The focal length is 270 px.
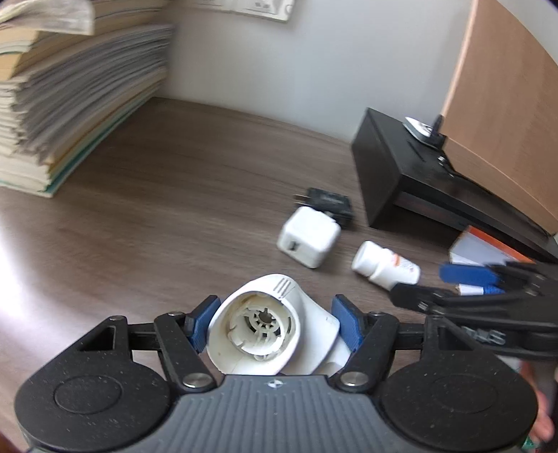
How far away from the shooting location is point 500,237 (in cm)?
28.1

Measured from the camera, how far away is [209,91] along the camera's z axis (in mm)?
399

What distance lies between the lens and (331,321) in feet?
0.381

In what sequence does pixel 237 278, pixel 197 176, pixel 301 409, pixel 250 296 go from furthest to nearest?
pixel 197 176 → pixel 237 278 → pixel 250 296 → pixel 301 409

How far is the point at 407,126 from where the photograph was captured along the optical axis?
34.3 centimetres

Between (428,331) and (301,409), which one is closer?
(301,409)

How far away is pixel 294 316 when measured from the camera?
0.103 metres

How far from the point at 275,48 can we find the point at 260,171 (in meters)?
0.214

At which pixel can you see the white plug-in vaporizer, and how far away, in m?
[267, 324], 0.116 m

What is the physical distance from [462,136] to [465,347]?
0.305 meters

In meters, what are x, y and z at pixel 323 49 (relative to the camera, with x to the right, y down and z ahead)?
(0.068, -0.271, 0.337)

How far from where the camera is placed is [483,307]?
0.107 m

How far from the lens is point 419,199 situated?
0.315 m

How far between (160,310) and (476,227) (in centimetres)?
36.2

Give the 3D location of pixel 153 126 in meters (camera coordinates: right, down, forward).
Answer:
(-0.174, -0.141, 0.324)

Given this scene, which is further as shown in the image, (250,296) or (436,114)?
(436,114)

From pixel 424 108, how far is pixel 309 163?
0.242m

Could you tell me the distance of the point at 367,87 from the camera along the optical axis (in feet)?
1.210
